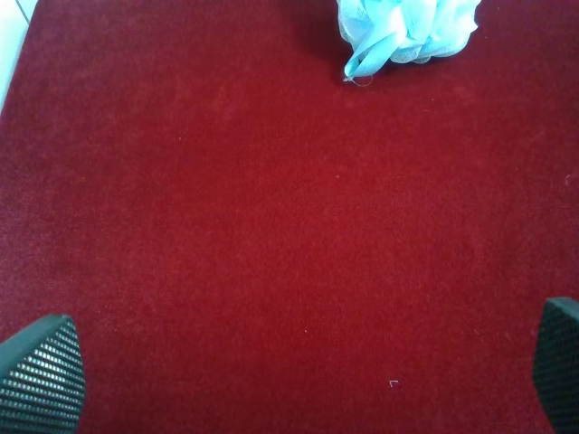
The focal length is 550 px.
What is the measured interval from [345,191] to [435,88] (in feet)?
0.45

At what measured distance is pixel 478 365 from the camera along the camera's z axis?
1.154 ft

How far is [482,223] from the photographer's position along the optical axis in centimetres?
40.8

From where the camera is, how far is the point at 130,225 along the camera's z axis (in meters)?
0.43

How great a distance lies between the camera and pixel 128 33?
55.0 cm

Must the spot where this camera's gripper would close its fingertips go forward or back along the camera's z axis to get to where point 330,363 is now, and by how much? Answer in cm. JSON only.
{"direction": "forward", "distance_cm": 23.8}

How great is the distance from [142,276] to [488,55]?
36.0 centimetres

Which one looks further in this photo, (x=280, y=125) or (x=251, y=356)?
(x=280, y=125)

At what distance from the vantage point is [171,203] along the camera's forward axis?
43.5 cm

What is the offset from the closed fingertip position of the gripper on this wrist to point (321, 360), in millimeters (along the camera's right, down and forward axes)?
(15, 64, 239)

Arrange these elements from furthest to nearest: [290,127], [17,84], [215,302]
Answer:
[17,84] > [290,127] > [215,302]

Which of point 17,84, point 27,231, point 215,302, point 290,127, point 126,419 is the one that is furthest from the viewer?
point 17,84

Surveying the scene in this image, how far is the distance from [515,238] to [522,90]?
15.2 cm

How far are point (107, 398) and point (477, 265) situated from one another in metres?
0.26

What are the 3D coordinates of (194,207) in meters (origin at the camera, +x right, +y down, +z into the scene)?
(-0.077, -0.009, 0.431)

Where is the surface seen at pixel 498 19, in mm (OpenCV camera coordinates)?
(197, -191, 534)

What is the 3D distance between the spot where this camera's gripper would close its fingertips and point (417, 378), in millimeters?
252

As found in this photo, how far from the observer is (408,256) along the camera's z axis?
39.7 cm

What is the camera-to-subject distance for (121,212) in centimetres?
43.3

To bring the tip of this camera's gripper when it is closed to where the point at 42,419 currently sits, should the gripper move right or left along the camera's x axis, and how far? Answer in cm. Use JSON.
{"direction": "left", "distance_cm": 4.7}

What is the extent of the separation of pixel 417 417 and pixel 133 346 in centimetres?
18.9

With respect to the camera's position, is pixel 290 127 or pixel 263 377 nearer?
pixel 263 377

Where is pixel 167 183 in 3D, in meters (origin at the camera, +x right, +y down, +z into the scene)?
(-0.101, -0.029, 0.446)

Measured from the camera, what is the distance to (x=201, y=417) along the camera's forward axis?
1.129 ft

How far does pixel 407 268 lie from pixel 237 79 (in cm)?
24.0

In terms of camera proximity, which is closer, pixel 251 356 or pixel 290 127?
pixel 251 356

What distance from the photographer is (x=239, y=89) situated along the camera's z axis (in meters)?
0.50
